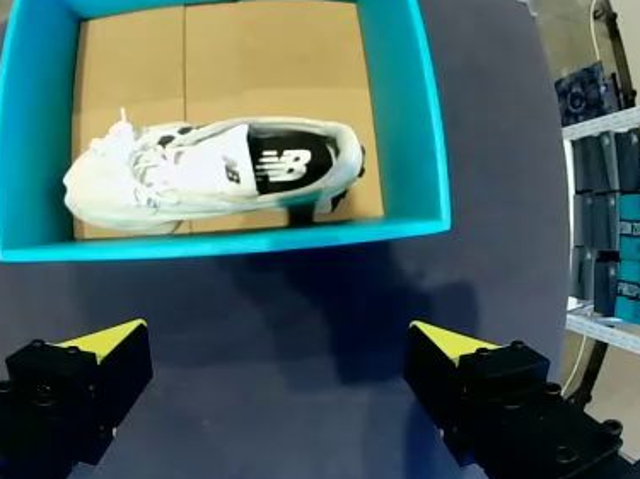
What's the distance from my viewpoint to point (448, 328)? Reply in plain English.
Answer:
Point (448, 328) sits about 428 mm away.
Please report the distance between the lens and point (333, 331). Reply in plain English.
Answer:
About 403 mm from the camera.
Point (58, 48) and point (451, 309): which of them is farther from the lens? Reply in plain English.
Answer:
The more distant is point (451, 309).
